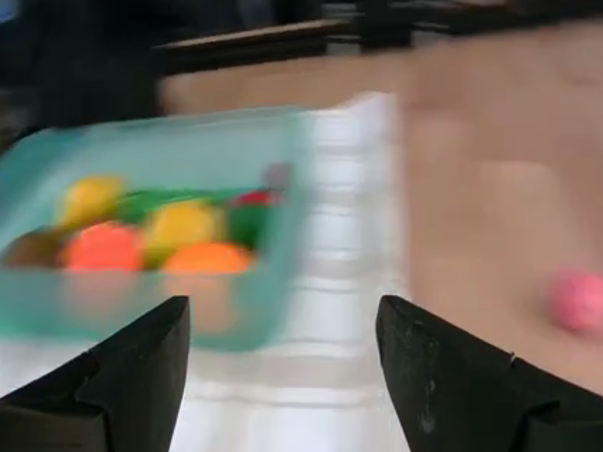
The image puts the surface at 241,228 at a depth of 0.295m.
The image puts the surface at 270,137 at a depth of 0.361m.
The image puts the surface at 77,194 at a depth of 0.347m.
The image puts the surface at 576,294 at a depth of 0.243m.
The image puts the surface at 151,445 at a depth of 0.075m.
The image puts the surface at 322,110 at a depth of 0.492m.
